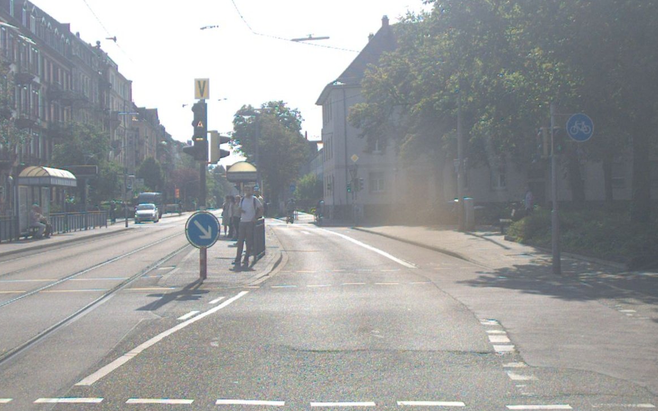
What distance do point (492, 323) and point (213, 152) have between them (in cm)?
801

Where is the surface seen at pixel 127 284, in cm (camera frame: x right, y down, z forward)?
(-380, 141, 1713)

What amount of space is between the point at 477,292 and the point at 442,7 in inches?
471

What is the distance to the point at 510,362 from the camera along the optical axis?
892 cm

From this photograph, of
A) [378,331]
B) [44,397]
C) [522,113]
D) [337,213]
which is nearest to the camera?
[44,397]

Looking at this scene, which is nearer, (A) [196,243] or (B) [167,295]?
(B) [167,295]

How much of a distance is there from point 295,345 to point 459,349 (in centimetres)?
176

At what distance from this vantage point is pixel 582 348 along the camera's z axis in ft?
31.5

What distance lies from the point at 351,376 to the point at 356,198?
51.9 m

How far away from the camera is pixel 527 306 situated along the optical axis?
13.2 meters

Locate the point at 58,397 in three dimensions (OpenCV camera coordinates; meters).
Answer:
(-2.13, 1.44, 7.18)

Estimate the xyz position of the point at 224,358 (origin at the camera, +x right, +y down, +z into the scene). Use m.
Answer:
(-1.01, 1.41, 8.84)

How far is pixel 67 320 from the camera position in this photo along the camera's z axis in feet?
39.7

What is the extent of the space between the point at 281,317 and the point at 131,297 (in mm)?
3789

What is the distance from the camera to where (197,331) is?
10633 mm

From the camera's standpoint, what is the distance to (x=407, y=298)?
14.5 meters

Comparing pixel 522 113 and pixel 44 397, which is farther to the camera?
pixel 522 113

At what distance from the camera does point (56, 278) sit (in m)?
19.0

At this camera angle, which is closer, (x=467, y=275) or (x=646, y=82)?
(x=467, y=275)

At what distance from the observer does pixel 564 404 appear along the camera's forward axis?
22.8 feet

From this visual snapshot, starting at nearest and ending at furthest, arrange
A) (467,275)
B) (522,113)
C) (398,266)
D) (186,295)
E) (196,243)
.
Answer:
(186,295), (196,243), (467,275), (398,266), (522,113)

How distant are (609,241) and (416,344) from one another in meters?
13.8

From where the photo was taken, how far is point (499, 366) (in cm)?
854
